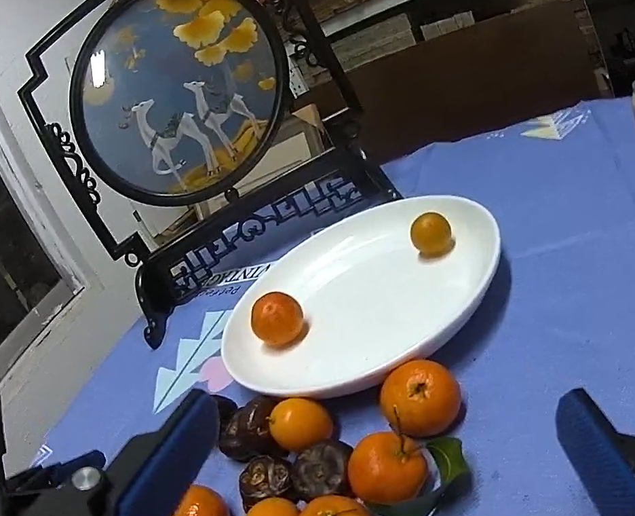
Prompt: Would the spot at pixel (x=262, y=15) be farther from the viewpoint than the spot at pixel (x=44, y=212)?
A) Yes
B) No
Response: B

Prompt: Depth estimate for the spot at pixel (x=519, y=490), please.
A) 7.7 centimetres
B) 15.9 centimetres
Response: B

Prompt: Is it the case that the spot at pixel (x=527, y=255) is closer to the camera than the spot at pixel (x=136, y=11)?
A) No
B) Yes
Response: B

Prompt: Is the spot at pixel (x=313, y=277) further back in the scene than the spot at pixel (x=558, y=316)?
A) Yes
B) No
Response: A

Prompt: Not the pixel distance, the real one: how far is the spot at pixel (x=558, y=316) from the spot at pixel (x=262, y=15)?
A) 110.4 centimetres
B) 71.7 centimetres
C) 46.6 centimetres
D) 30.2 centimetres
Response: C

